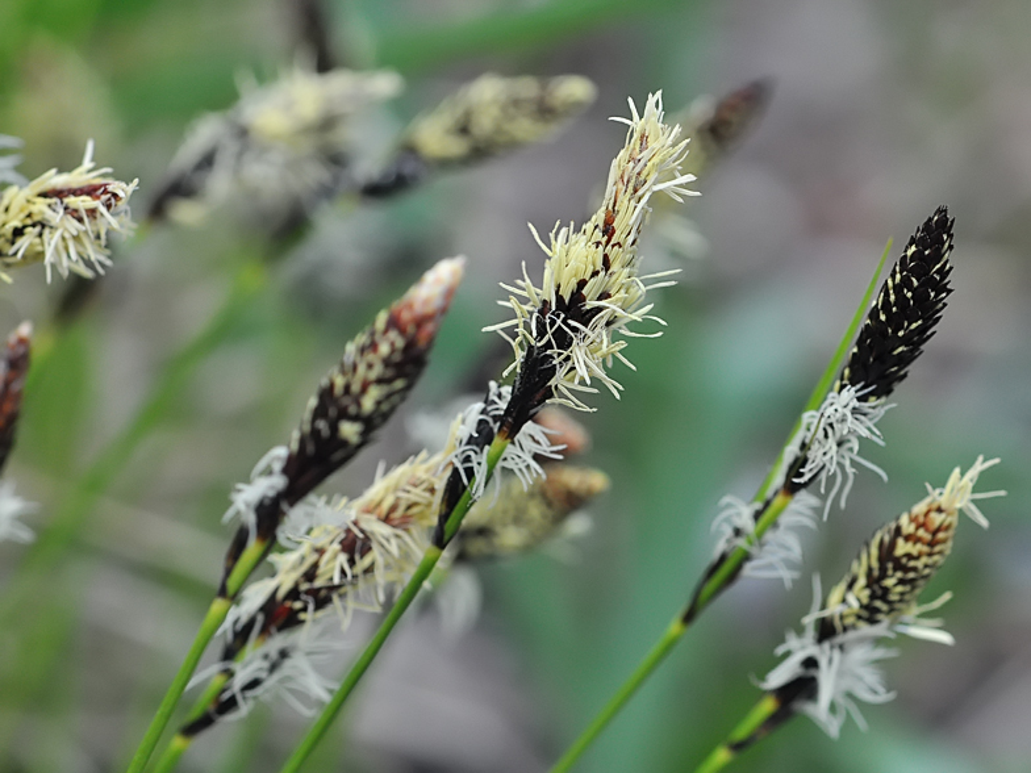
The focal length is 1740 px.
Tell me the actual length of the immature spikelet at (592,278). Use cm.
1.5

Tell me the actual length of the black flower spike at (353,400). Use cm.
1.9

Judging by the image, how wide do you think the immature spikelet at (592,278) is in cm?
0.5

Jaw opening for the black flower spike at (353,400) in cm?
0.3

